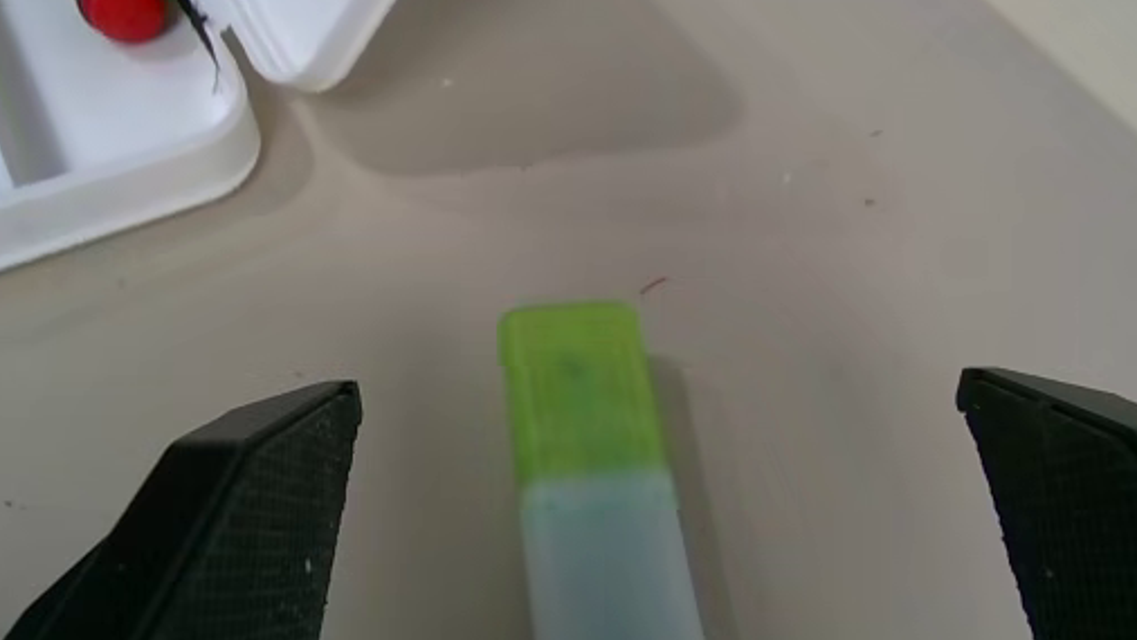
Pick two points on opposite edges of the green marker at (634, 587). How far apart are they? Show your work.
Actual span ~ 2.3 cm
Endpoints: (531, 604), (691, 579)
Span in pixels = sqrt((691 - 531)**2 + (604 - 579)**2) = 162 px
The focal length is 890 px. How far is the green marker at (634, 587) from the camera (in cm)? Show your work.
Depth = focal length * actual span / span in pixels = 890 * 2.3 / 162 = 12.6 cm
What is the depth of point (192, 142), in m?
0.166
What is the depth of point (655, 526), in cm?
13.0
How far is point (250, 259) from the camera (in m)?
0.168
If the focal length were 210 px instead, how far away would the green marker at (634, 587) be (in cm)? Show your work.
Depth = focal length * actual span / span in pixels = 210 * 2.3 / 162 = 3.0 cm
